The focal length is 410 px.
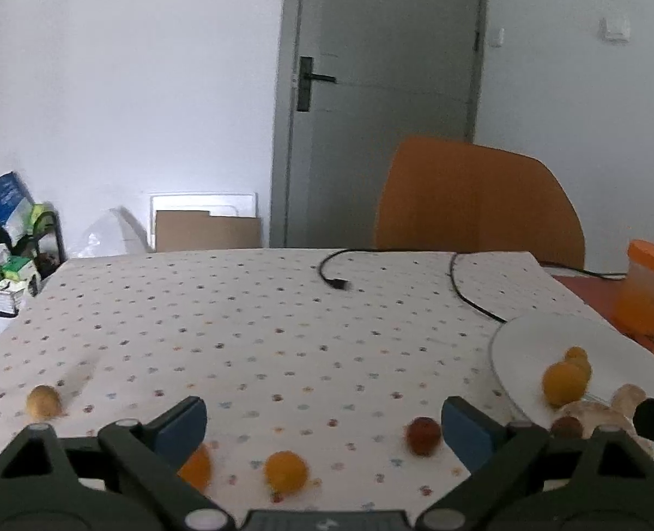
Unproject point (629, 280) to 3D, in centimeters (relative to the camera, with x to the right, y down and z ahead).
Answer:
(40.5, 0.8, 43.4)

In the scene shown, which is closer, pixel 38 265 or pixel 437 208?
pixel 437 208

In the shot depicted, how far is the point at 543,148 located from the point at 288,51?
3.369 feet

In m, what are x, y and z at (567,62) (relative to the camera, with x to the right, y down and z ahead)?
(0.782, -0.694, 1.046)

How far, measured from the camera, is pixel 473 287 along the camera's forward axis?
1.578 ft

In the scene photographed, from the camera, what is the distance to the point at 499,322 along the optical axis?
1.315ft

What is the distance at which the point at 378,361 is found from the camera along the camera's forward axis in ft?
1.08

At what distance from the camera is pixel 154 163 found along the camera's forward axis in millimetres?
1564

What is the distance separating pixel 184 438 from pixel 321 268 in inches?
15.07

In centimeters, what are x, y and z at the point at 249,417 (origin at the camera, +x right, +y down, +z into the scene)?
(-5.4, 10.4, 26.1)

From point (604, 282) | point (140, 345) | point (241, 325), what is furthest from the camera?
point (604, 282)

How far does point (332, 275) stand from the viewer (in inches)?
19.09

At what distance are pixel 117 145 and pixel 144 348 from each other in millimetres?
1507

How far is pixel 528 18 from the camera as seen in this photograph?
1207 mm

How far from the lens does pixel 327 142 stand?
1641 millimetres

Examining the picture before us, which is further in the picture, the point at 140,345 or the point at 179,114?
the point at 179,114

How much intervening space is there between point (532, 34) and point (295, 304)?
1.45 metres

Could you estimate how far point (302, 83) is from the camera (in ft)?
5.01

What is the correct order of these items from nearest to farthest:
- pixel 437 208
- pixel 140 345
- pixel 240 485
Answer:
pixel 240 485, pixel 140 345, pixel 437 208

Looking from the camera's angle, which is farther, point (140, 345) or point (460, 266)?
point (460, 266)

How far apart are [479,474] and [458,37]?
1.89m

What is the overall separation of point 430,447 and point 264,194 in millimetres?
1564

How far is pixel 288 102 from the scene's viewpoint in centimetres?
155.0
